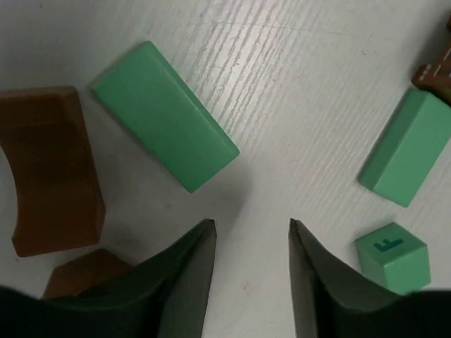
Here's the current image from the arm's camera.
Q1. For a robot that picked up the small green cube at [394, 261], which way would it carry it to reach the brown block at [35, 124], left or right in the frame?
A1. left

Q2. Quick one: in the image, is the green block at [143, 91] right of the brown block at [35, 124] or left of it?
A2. right

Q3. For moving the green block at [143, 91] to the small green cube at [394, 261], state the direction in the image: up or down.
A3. down

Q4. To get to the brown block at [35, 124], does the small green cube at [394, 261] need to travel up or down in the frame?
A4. up

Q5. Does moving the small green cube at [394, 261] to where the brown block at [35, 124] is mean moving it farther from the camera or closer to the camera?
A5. closer

